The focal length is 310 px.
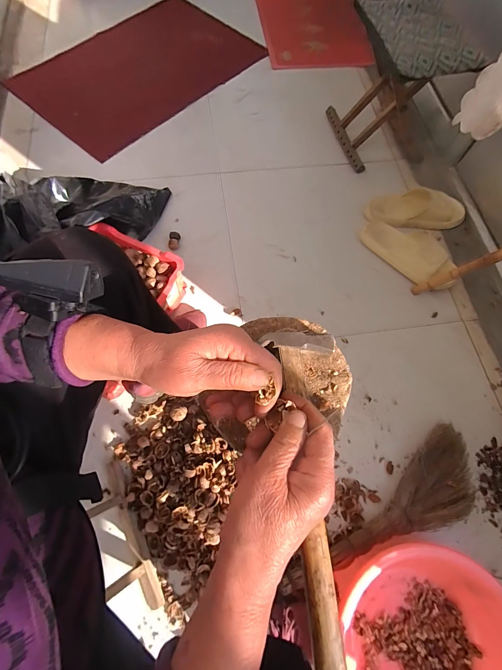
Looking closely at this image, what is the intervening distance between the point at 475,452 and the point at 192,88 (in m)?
1.387

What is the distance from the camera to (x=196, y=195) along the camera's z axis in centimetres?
96.4

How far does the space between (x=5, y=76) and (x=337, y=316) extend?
1481mm

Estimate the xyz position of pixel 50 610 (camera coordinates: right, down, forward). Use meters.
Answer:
(-0.138, 0.189, 0.213)

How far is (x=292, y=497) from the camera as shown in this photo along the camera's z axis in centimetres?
20.5

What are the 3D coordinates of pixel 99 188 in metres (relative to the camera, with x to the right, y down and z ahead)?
(-0.422, -0.409, 0.858)

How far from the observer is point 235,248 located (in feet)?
2.918

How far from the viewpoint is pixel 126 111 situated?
1.094 metres

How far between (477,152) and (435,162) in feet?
0.468

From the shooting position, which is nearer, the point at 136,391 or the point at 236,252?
the point at 136,391

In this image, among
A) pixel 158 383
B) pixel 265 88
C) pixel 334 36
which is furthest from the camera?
pixel 334 36

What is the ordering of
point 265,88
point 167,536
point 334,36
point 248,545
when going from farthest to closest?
point 334,36
point 265,88
point 167,536
point 248,545

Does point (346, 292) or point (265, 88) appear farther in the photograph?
point (265, 88)

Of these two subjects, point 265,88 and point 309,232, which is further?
point 265,88

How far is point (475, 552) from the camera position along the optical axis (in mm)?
655

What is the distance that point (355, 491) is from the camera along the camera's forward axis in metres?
0.682

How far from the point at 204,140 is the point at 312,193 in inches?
15.97

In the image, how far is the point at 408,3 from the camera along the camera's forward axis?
846mm

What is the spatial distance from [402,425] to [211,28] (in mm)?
1617

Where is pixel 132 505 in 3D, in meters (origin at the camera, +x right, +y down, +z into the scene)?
(-0.245, 0.351, 0.639)

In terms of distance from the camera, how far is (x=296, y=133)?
1084 mm

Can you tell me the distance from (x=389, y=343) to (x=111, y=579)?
80.3 cm

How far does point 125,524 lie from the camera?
639mm
